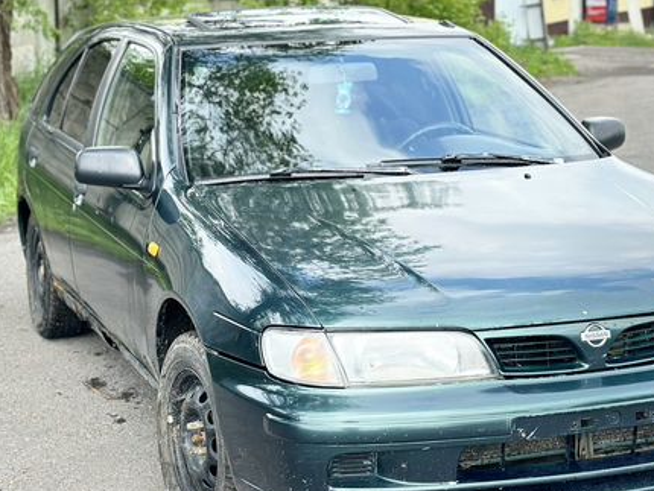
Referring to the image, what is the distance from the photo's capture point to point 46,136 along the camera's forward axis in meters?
6.75

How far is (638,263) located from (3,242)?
626 centimetres

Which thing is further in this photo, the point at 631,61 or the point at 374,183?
the point at 631,61

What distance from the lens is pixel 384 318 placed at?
155 inches

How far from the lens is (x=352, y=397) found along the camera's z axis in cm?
389

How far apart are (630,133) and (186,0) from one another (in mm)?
4705

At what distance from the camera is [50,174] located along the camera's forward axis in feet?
21.2

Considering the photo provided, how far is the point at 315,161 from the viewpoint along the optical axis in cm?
507

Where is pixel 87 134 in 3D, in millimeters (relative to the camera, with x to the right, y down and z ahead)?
(-1017, -471, 6089)

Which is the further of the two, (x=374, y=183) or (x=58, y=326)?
(x=58, y=326)

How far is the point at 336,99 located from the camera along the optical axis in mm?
5362

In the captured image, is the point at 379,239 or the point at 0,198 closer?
the point at 379,239

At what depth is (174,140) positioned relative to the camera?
5132mm

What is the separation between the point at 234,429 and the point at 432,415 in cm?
59

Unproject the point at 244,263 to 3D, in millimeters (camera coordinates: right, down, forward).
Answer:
(-245, 54, 4260)

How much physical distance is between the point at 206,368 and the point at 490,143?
1.63 m

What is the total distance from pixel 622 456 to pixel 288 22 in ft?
8.54

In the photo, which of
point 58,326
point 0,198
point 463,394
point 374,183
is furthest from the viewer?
point 0,198

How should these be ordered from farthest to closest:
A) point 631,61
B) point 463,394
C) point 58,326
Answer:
1. point 631,61
2. point 58,326
3. point 463,394

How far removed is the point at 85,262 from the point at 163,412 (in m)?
1.37

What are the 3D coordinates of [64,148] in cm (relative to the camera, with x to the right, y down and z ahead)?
(-116, -43, 634)

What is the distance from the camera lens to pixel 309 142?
203 inches

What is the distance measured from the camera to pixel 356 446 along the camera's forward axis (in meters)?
3.85
